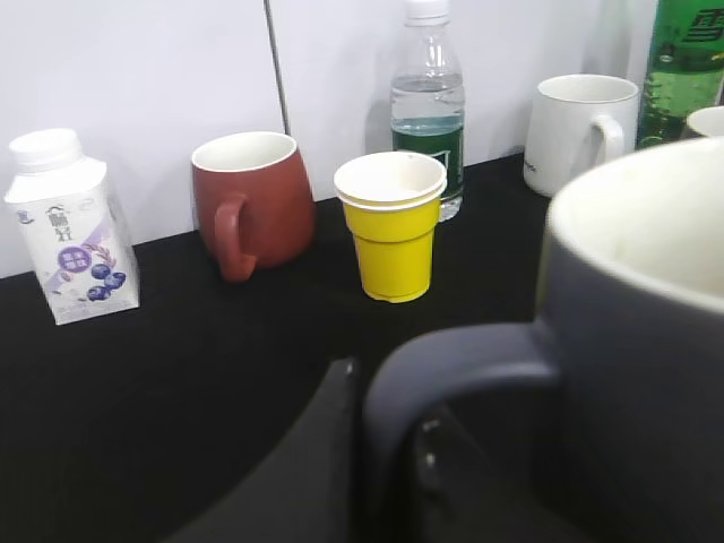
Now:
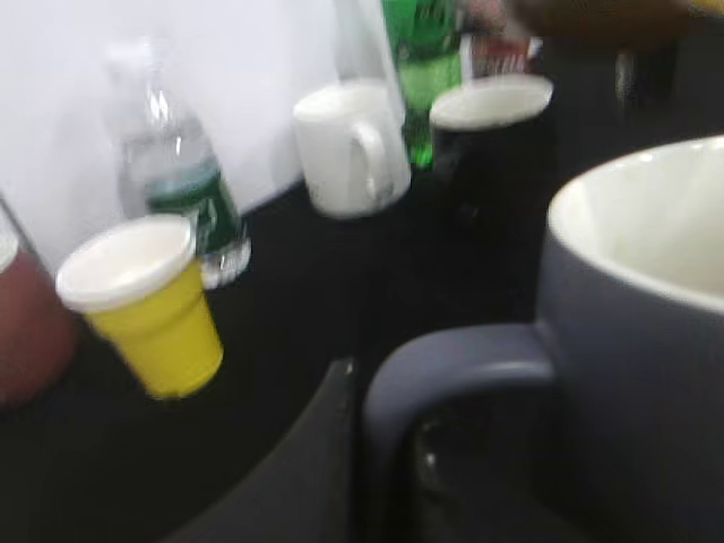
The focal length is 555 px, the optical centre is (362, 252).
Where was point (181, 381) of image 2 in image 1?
[394, 291]
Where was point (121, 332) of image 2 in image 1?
[368, 235]
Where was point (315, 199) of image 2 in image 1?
[529, 172]
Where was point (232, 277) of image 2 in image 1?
[440, 221]
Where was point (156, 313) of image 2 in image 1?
[399, 229]
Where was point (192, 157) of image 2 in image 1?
[447, 110]
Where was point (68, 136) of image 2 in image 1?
[345, 65]
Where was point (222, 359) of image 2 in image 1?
[428, 287]
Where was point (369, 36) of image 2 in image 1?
[627, 31]
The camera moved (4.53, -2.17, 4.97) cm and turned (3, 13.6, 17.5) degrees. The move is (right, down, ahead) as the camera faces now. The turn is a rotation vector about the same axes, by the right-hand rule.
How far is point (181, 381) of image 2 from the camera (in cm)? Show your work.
Same point in image 1: (394, 291)
Lens distortion: small
Corrected for the turn = (394, 291) rotated by (-3, -13.6, -17.5) degrees = (278, 329)
Disparity in x = 278 − 181 = 97 px
Pixels from centre = 278 − 362 = -84 px
Depth = (focal length × move right − pixels from centre × move ahead) ÷ disparity = (555 × 4.53 − (-84) × 4.97) ÷ 97 = (2514.15 − (-417.48)) ÷ 97 = 2931.63 ÷ 97 = 30.2 cm
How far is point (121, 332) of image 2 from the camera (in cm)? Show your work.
Same point in image 1: (368, 235)
Lens distortion: small
Corrected for the turn = (368, 235) rotated by (-3, -13.6, -17.5) degrees = (235, 283)
Disparity in x = 235 − 121 = 114 px
Pixels from centre = 235 − 362 = -127 px
Depth = (focal length × move right − pixels from centre × move ahead) ÷ disparity = (555 × 4.53 − (-127) × 4.97) ÷ 114 = (2514.15 − (-631.19)) ÷ 114 = 3145.34 ÷ 114 = 27.6 cm
